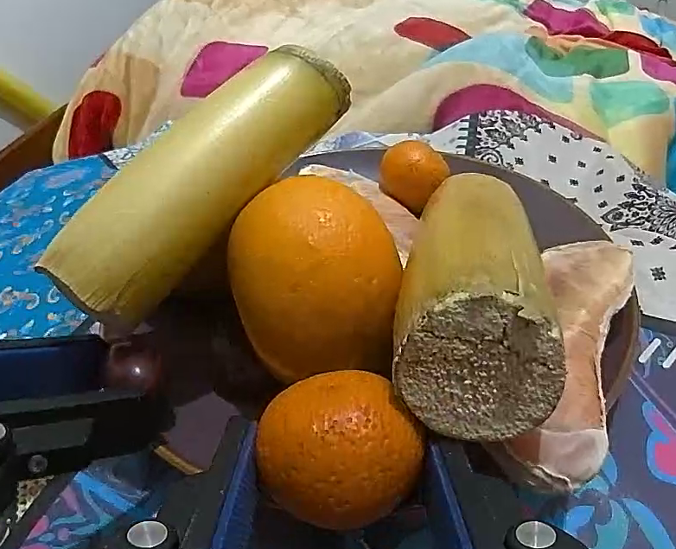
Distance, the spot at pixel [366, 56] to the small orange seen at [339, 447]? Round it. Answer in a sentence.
That's roughly 18 inches.
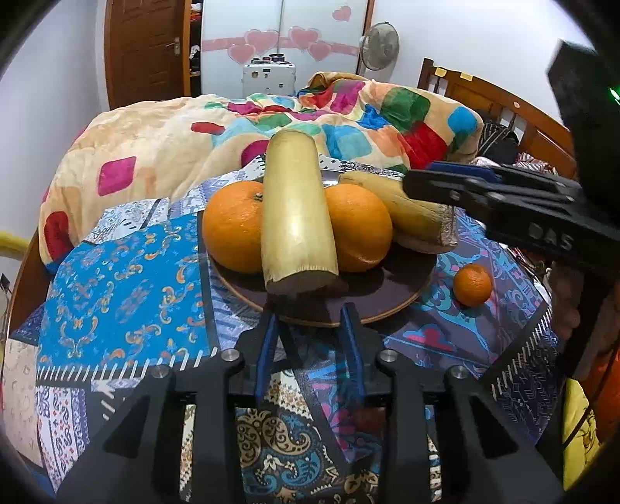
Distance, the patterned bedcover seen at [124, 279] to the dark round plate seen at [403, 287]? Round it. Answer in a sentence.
That's roughly 9 inches.
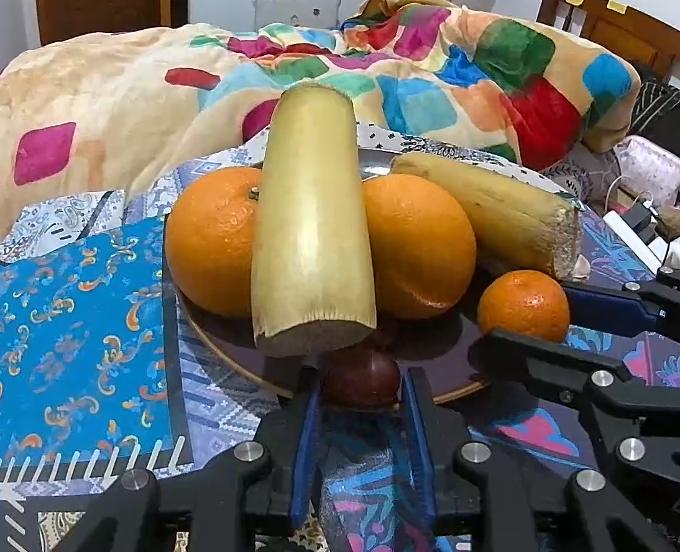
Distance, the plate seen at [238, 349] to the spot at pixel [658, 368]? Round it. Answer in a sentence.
That's roughly 9 inches.
